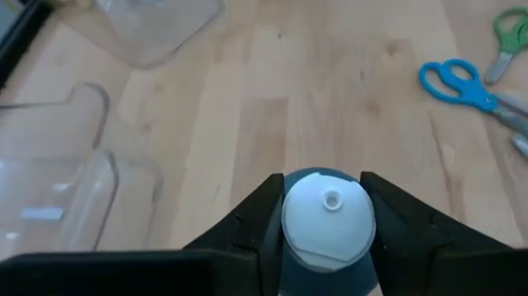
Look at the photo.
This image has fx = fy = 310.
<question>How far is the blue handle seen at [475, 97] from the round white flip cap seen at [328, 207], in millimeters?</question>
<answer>About 278 millimeters.</answer>
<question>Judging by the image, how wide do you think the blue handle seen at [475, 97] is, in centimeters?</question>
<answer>About 6.3 centimeters.</answer>
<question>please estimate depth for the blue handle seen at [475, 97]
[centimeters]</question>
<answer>About 29.7 centimeters.</answer>
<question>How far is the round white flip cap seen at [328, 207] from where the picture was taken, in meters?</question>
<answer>About 0.082 meters.</answer>
